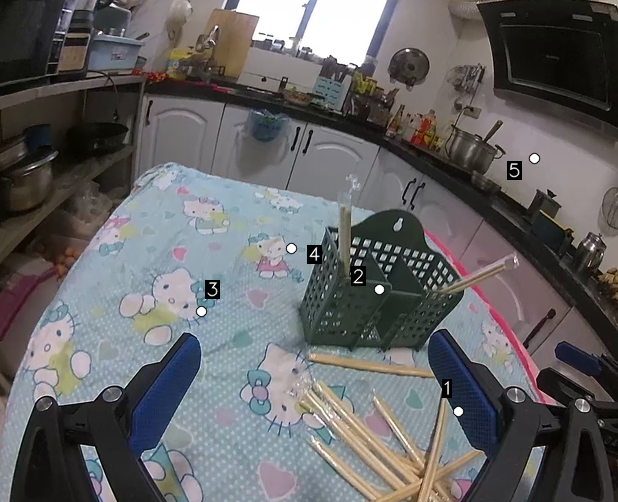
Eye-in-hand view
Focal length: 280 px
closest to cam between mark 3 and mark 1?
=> Mark 1
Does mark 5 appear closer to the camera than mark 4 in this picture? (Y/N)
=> N
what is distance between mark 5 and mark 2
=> 135.5 centimeters
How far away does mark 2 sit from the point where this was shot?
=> 27.7 centimeters
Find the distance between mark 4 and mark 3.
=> 21.2 centimeters
